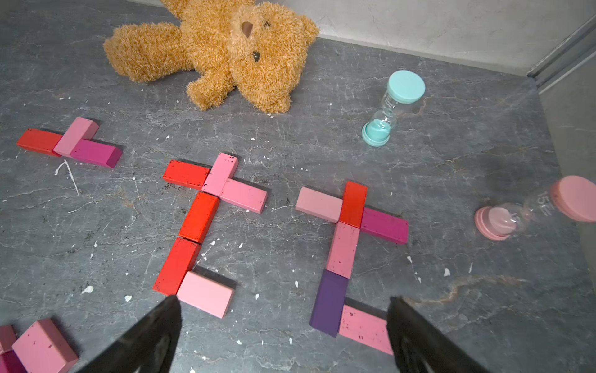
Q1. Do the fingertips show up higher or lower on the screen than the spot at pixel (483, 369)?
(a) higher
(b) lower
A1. a

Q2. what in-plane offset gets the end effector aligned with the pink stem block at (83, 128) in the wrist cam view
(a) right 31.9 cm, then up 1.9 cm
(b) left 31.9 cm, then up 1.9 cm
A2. b

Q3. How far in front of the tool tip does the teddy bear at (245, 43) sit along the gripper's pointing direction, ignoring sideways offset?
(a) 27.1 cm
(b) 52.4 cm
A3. a

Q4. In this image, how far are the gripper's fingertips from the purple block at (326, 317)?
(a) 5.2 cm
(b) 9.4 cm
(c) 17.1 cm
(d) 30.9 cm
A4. c

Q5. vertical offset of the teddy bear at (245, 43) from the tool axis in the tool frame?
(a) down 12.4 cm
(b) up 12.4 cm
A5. b

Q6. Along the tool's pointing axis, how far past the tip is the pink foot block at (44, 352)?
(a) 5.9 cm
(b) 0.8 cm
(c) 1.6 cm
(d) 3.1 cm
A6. a

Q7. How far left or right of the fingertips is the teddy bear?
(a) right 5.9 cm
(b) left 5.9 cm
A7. b

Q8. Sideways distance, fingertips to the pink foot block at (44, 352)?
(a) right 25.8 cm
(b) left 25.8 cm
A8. b

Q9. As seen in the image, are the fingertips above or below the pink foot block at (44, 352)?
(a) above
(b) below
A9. a

